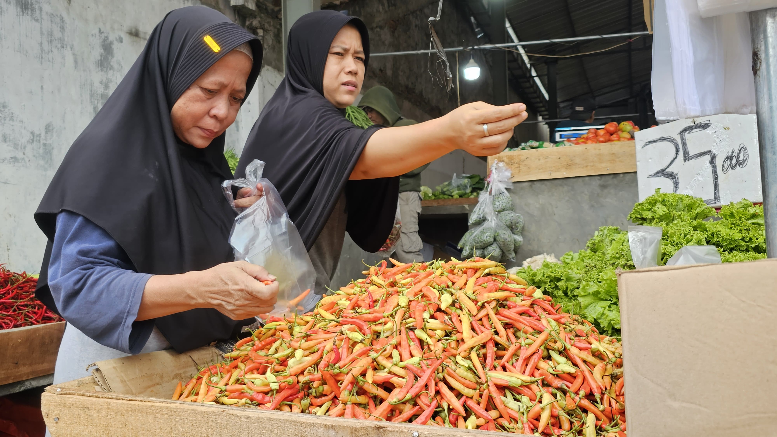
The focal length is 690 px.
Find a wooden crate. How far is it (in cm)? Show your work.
Position in the image: (569, 161)
Edge pixels: (489, 166), (636, 157)
Apparent span = sqrt((636 - 489)^2 + (166 - 157)^2) = 147 px
True span ≈ 60.2 cm
Distance = focal length * true span / apparent span = 690 * 60.2 / 147 = 282.6 cm
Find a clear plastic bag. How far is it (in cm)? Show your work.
Position in the image: (271, 241)
Edge pixels: (242, 178), (304, 311)
Apparent span = sqrt((304 - 242)^2 + (311 - 178)^2) = 147 px
True span ≈ 28.8 cm
Distance = focal length * true span / apparent span = 690 * 28.8 / 147 = 135.2 cm
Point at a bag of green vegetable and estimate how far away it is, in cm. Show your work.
Position in the image: (489, 235)
Edge pixels: (483, 192), (493, 260)
Apparent span = sqrt((493 - 483)^2 + (260 - 192)^2) = 69 px
True span ≈ 29.8 cm
Distance = focal length * true span / apparent span = 690 * 29.8 / 69 = 298.0 cm
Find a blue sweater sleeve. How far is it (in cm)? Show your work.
Position in the image: (96, 284)
Edge pixels: (59, 213), (134, 352)
Apparent span = sqrt((134 - 59)^2 + (352 - 213)^2) = 158 px
True span ≈ 26.8 cm
Distance = focal length * true span / apparent span = 690 * 26.8 / 158 = 117.0 cm
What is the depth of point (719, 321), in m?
0.973
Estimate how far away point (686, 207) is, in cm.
185.2
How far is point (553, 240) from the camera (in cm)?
293.0
